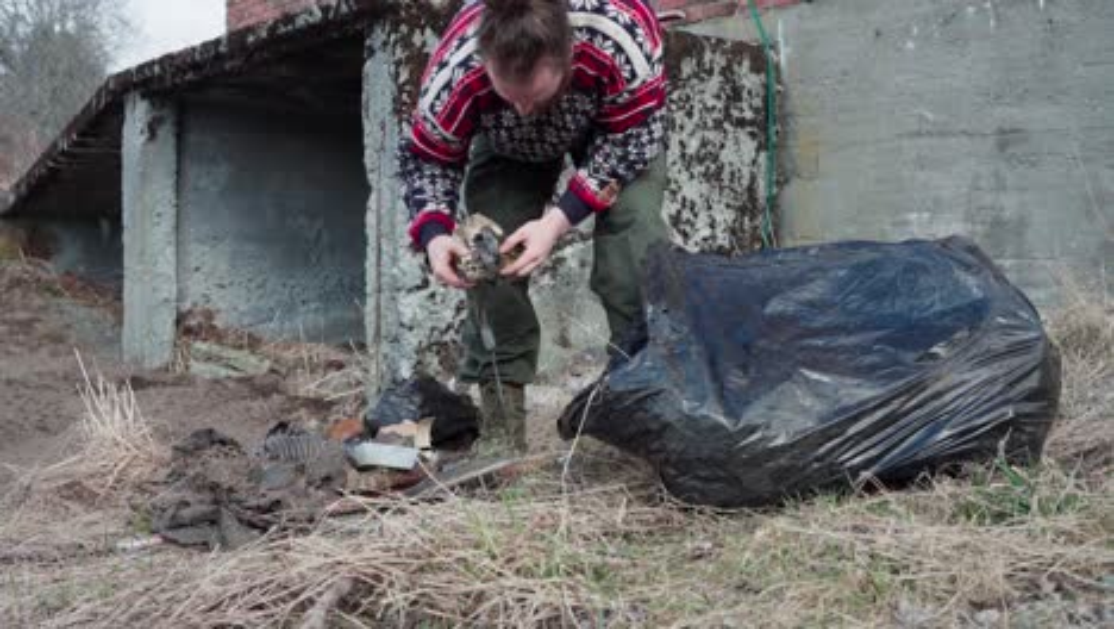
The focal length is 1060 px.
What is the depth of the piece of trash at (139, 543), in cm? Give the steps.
Opposite edges: (114, 546), (163, 541)
Physical size: about 11.3 cm
Apparent size = sqrt((163 - 114)^2 + (546 - 541)^2) = 49 px
Depth = focal length * physical size / apparent size = 1060 * 11.3 / 49 = 244.4 cm
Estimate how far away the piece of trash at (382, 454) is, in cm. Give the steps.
Opposite edges: (346, 453), (420, 457)
Physical size: about 19.1 cm
Apparent size = sqrt((420 - 346)^2 + (457 - 453)^2) = 74 px
Depth = focal length * physical size / apparent size = 1060 * 19.1 / 74 = 273.6 cm
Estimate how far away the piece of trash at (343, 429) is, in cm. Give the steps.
Opposite edges: (328, 434), (363, 423)
Physical size: about 11.4 cm
Apparent size = sqrt((363 - 328)^2 + (434 - 423)^2) = 37 px
Depth = focal length * physical size / apparent size = 1060 * 11.4 / 37 = 326.6 cm
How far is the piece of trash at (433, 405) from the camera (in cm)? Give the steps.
Opposite edges: (367, 411), (479, 432)
Physical size: about 33.7 cm
Apparent size = sqrt((479 - 367)^2 + (432 - 411)^2) = 114 px
Depth = focal length * physical size / apparent size = 1060 * 33.7 / 114 = 313.4 cm
